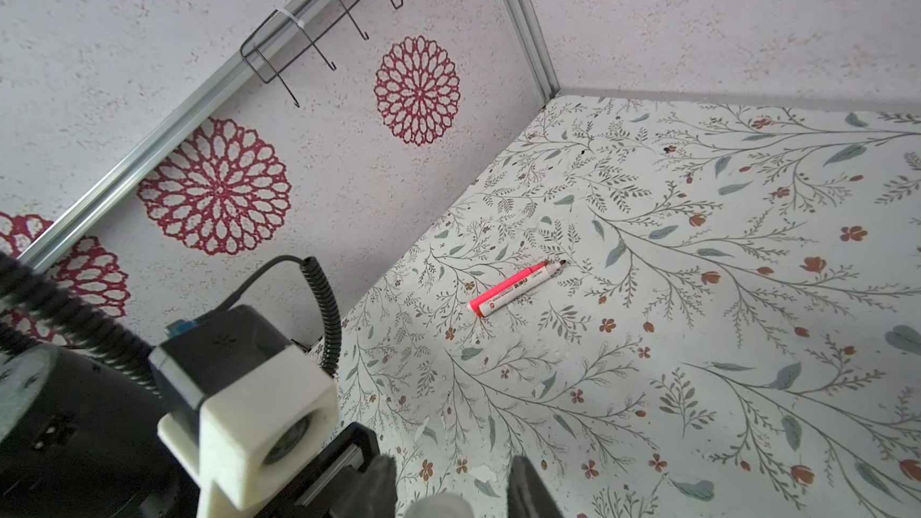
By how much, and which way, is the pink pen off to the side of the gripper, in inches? right: 4.4 inches
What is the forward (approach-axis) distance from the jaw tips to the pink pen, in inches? 13.6 inches
